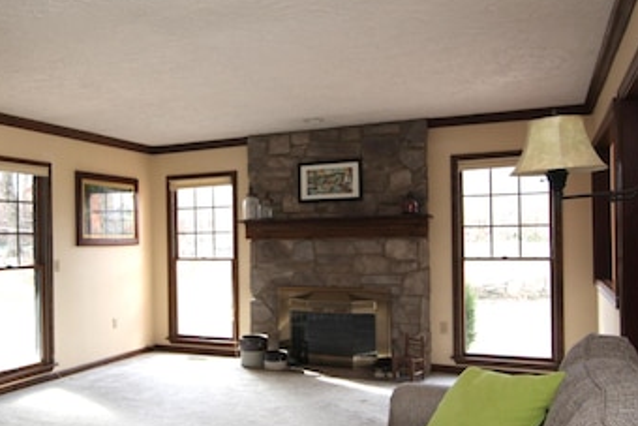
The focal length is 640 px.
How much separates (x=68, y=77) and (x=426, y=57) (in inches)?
91.1

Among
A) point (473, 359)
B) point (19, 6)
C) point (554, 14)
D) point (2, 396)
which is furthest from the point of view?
point (473, 359)

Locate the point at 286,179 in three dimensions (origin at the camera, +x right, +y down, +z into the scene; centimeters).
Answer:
(-35, -34, 654)

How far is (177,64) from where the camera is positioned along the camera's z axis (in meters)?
3.95

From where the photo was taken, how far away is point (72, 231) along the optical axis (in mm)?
5918

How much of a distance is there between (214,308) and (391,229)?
220cm

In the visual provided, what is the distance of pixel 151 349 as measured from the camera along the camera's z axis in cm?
700

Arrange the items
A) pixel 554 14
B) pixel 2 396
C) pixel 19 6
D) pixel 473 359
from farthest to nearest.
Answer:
pixel 473 359 > pixel 2 396 > pixel 554 14 > pixel 19 6

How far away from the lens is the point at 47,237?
560cm

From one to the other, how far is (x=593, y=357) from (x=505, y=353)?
384cm

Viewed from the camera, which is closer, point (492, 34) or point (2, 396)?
point (492, 34)

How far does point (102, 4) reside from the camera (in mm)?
2892

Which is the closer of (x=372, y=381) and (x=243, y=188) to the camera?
(x=372, y=381)

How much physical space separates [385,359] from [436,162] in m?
1.89

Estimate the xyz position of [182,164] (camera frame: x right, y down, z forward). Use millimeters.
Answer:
(-1533, -547, 7060)

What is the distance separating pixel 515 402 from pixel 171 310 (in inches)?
207

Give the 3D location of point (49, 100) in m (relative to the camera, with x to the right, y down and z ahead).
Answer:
(-2.07, -0.87, 4.73)

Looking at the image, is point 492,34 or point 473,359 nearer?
point 492,34

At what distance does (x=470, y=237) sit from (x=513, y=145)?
35.4 inches

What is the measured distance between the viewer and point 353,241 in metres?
6.31

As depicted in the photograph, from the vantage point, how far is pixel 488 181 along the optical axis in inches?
243

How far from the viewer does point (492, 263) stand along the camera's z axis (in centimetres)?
610

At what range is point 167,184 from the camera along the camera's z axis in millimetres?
7099
